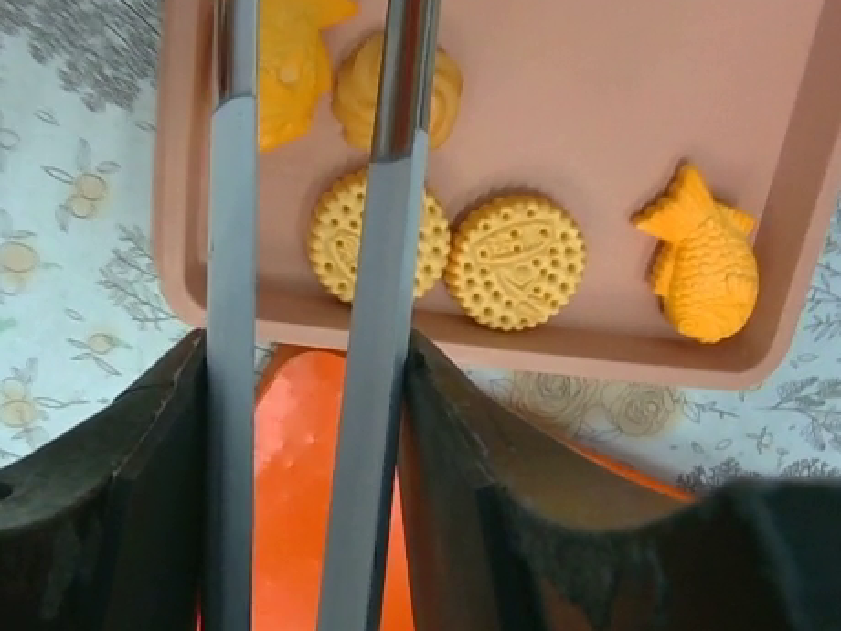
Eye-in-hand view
Given that the loose cookies located at (518, 260) won't move, must the pink tray located at (662, 17) go left or right to reach it?
A) left
B) right
Answer: A)
Which direction in the image, down or up, should the pink tray located at (662, 17) be moved toward the loose cookies located at (518, 260)?
A) up
B) down
Answer: B)
